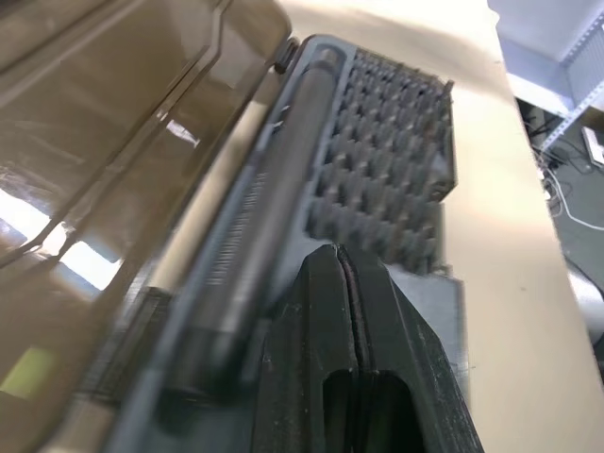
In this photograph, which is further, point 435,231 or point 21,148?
point 435,231

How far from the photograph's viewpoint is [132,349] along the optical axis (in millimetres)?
88

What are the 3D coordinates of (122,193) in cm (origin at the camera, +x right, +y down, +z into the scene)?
(-5.1, -1.0, 10.5)

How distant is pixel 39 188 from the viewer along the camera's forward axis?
0.092 m

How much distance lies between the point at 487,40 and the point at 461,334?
26.9 centimetres

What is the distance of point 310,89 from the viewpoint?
15.7 cm

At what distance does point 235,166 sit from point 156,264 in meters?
0.051

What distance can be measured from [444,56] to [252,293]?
0.767 feet

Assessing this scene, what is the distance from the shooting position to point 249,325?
0.277 feet

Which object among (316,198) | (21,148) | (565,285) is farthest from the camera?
(565,285)

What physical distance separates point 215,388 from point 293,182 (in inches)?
2.59

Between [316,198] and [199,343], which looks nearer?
[199,343]

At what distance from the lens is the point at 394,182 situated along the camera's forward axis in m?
0.137

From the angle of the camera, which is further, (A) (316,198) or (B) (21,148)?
(A) (316,198)

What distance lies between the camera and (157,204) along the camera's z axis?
11.1 centimetres

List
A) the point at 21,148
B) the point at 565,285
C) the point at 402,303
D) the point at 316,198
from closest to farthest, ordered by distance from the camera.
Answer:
the point at 402,303, the point at 21,148, the point at 316,198, the point at 565,285

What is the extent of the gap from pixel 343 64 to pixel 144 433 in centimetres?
16.6

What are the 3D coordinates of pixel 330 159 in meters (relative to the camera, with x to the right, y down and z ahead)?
(0.010, -0.024, 0.134)

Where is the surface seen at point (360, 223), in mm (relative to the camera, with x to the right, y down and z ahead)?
(19, -1, 119)

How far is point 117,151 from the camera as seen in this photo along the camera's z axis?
0.360 feet

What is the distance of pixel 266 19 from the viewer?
186mm

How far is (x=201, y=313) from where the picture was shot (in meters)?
0.085

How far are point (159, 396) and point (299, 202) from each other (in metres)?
0.065
